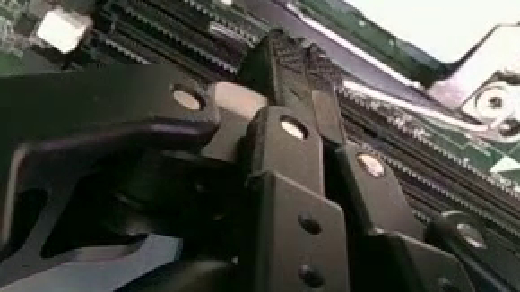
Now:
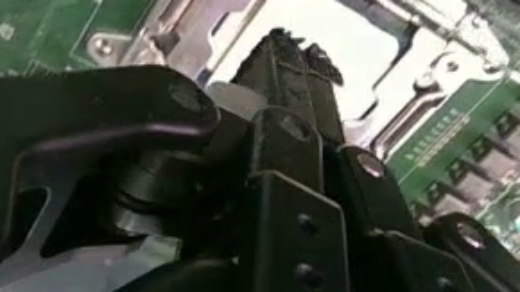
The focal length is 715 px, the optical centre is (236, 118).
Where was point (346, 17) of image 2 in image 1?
out of view
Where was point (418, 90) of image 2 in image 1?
out of view
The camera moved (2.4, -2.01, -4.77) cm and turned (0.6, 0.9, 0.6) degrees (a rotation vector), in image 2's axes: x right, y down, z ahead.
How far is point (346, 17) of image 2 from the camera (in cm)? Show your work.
Same point in image 1: out of view, so can't triangulate
Estimated depth ~ 18.5 cm
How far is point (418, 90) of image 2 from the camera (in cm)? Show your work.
Same point in image 1: out of view, so can't triangulate
Estimated depth ~ 20.1 cm
